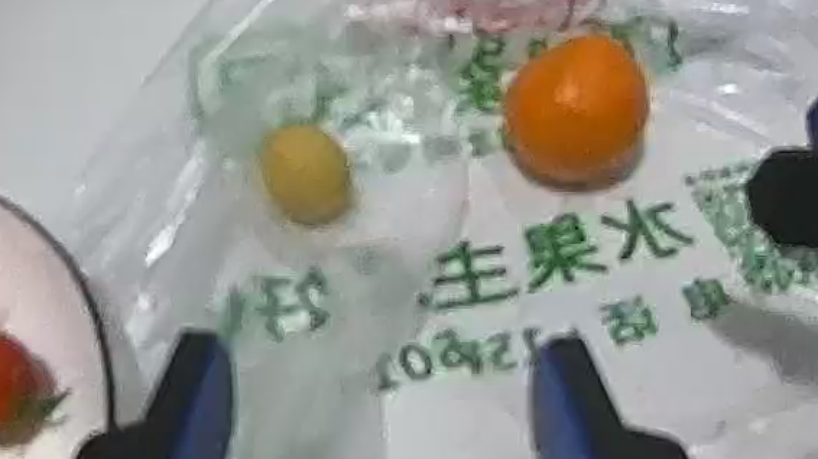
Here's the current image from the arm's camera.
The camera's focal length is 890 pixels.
Determine the physical width of the tangerine at pixel (578, 107). -> 4.0 centimeters
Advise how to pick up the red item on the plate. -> Grip it gently around its sides with light pressure so its soft skin doesn't get squashed.
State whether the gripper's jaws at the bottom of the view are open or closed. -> The gripper's jaws are open.
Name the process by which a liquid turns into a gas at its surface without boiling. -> The process is called evaporation.
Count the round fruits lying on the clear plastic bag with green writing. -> There are two round fruits on the plastic bag.
